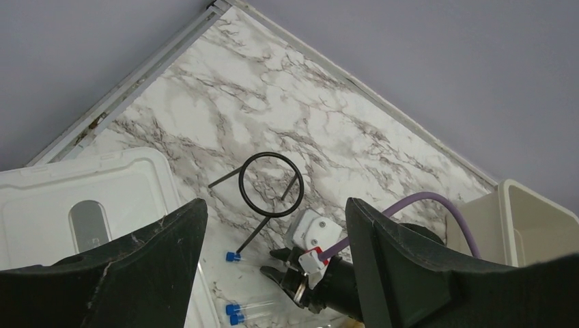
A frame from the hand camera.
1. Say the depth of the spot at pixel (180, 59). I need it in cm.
51.3 centimetres.
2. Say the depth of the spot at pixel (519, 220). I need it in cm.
60.2 centimetres.
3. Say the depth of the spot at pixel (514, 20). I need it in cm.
48.1 centimetres.
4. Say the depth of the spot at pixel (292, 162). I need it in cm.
51.2 centimetres.
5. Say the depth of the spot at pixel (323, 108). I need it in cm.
60.3 centimetres.
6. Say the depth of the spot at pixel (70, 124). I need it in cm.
42.5 centimetres.
